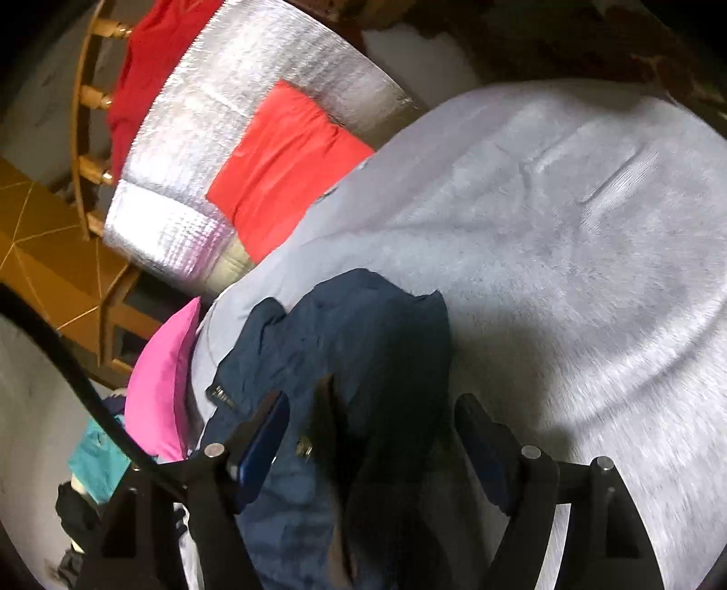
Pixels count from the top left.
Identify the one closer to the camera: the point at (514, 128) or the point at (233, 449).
the point at (233, 449)

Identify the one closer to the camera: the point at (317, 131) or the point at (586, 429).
the point at (586, 429)

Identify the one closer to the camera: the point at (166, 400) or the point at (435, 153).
the point at (435, 153)

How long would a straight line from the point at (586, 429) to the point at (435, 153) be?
around 0.304 m

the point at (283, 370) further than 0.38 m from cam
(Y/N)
N

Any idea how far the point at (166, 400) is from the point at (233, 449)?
around 0.574 m

